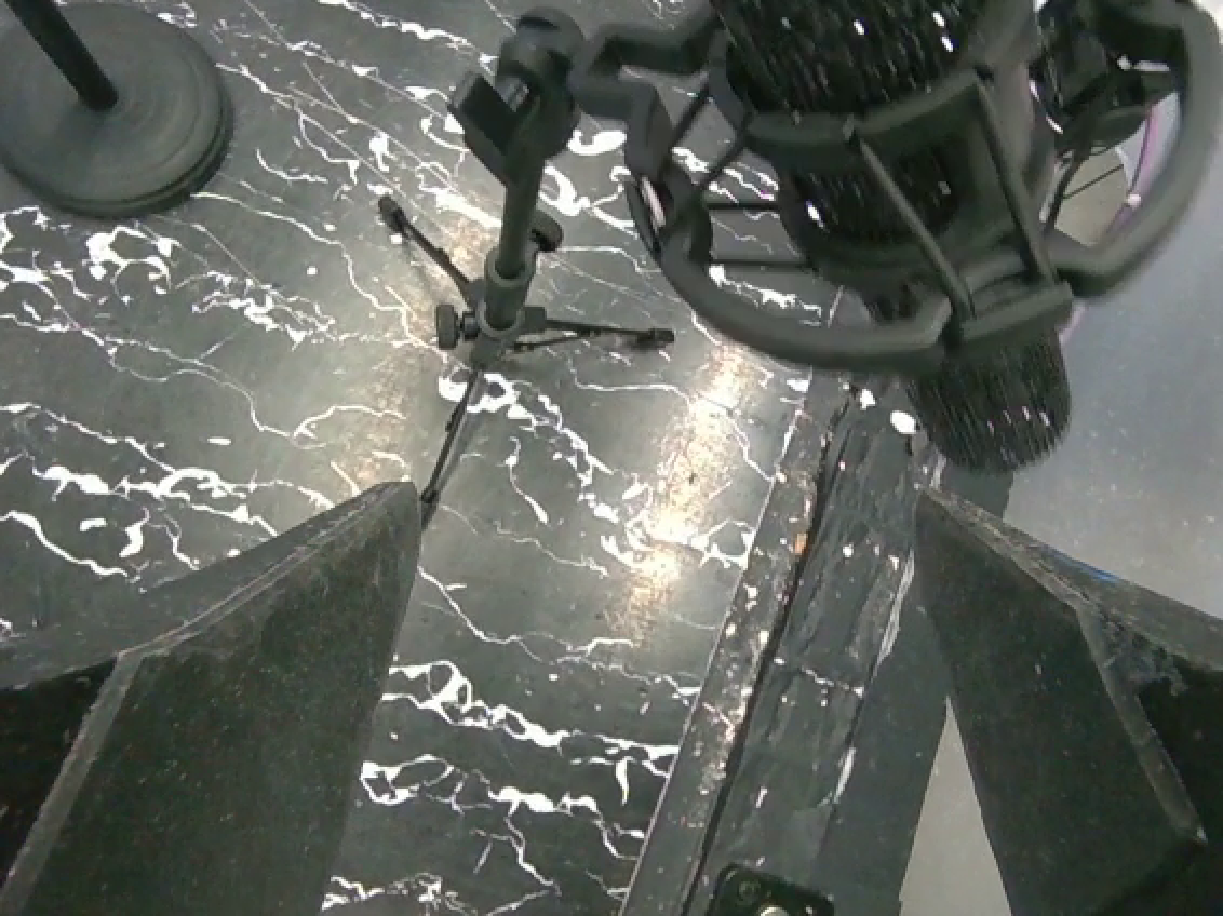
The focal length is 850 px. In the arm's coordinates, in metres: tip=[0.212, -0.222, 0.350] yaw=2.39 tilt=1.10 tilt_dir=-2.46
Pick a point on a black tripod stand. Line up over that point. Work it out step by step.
Black tripod stand: pixel (521, 117)
Going straight down, the gripper lands at: (511, 554)
Error right in the picture ≈ -0.023 m
Error up in the picture ≈ 0.120 m
Picture right, in the arm's axes = (cos(yaw), sin(yaw)) = (cos(2.39), sin(2.39)) = (-0.731, 0.683)
Picture up, in the arm's axes = (-sin(yaw), cos(yaw)) = (-0.683, -0.731)
Move = error right * picture right + error up * picture up = -0.023 * (-0.731, 0.683) + 0.120 * (-0.683, -0.731) = (-0.065, -0.103) m
Target = tip + move = (0.212, -0.222) + (-0.065, -0.103) = (0.147, -0.325) m
Distance to move = sqrt((-0.065)^2 + (-0.103)^2) = 0.122 m
Already lined up (within 0.02 m)? 0.122 >= 0.02, so no
